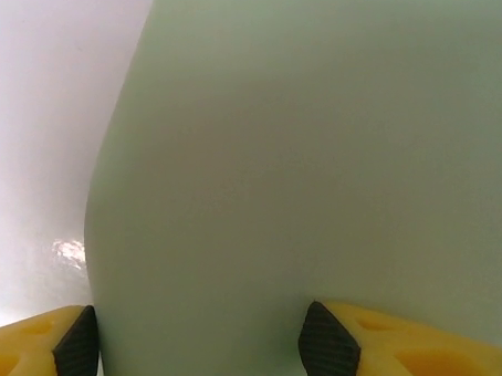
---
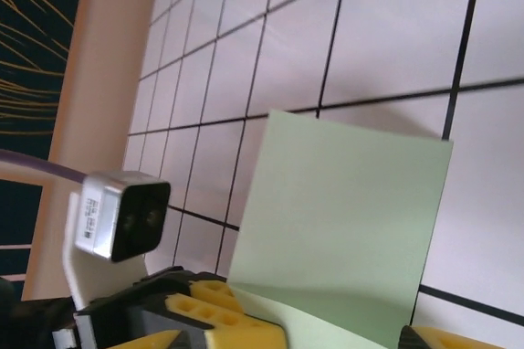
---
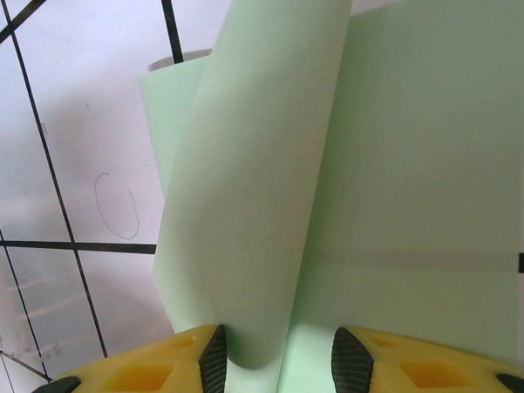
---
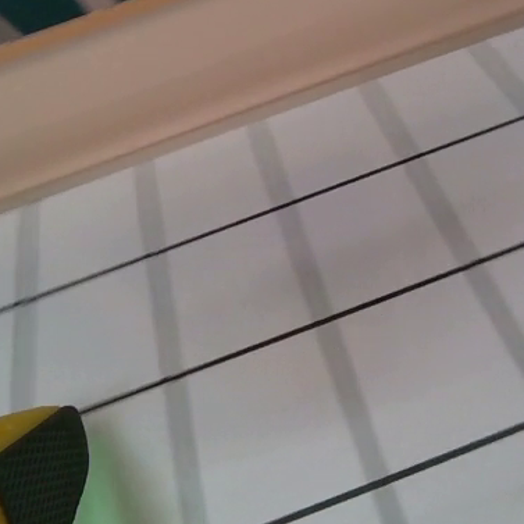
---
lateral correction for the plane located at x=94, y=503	14 cm left
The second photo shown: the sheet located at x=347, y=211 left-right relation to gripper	right
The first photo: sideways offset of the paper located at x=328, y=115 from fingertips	2 cm right
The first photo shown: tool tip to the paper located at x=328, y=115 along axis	1 cm
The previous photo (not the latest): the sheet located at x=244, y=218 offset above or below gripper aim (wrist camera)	3 cm up
